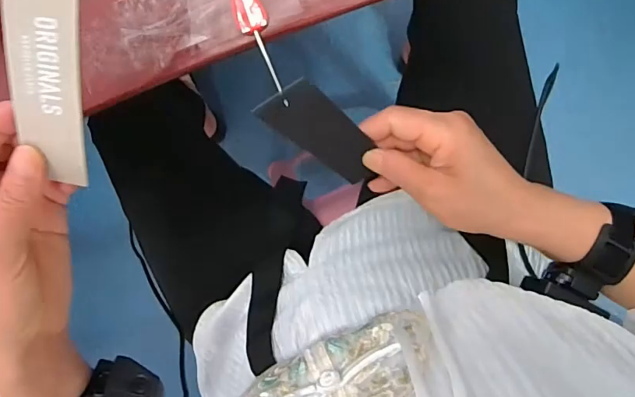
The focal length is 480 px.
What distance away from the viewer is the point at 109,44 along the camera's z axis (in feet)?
0.749

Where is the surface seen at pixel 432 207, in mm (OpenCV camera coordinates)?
(68, 7, 282)

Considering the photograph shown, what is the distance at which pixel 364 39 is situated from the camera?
887 mm

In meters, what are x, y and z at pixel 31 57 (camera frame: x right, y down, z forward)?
(-0.108, -0.048, 0.151)

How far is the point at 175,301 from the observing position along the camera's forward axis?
0.468 metres

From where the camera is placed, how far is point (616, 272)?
0.882 feet

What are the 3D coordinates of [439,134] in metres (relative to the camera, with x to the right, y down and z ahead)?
(0.071, -0.036, 0.271)

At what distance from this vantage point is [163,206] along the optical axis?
0.482 m

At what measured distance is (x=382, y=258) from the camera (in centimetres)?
36.6

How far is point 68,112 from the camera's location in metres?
0.170

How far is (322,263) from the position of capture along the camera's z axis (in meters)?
0.385

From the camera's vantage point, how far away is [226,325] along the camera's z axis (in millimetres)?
424
